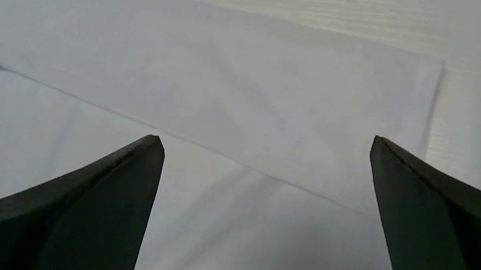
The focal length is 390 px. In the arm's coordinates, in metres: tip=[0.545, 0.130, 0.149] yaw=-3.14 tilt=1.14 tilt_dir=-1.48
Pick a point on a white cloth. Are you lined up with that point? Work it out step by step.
White cloth: at (249, 251)
Going straight down, the gripper lands at: (307, 170)
Gap right in the image: about -0.041 m
Gap up in the image: about -0.055 m
Image right, in the arm's axes = (cos(yaw), sin(yaw)) = (cos(-3.14), sin(-3.14)) = (-1.000, -0.002)
Image up, in the arm's axes = (-sin(yaw), cos(yaw)) = (0.002, -1.000)
Move = gap right * image right + gap up * image up = -0.041 * (-1.000, -0.002) + (-0.055) * (0.002, -1.000) = (0.041, 0.055) m
Target = tip + move = (0.545, 0.130) + (0.041, 0.055) = (0.586, 0.185) m
Distance to move = sqrt(0.041^2 + 0.055^2) = 0.069 m
Lined up (within 0.02 m)? 0.069 >= 0.02, so no
